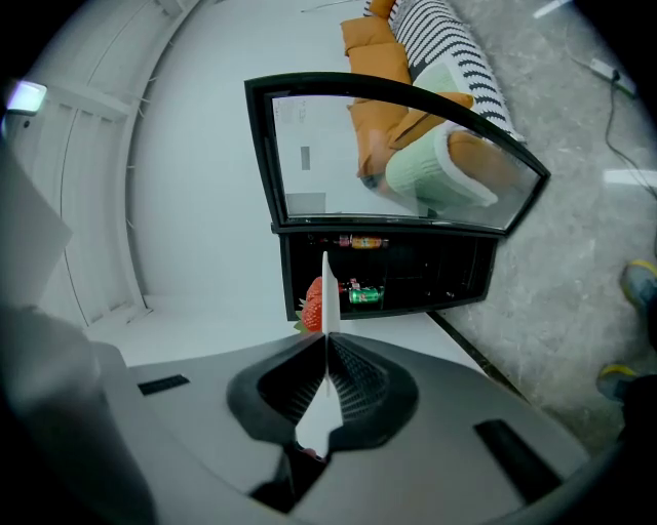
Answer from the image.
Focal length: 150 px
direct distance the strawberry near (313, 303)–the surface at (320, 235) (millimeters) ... 447
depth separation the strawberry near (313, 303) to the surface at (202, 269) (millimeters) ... 881
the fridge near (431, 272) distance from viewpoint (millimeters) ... 806
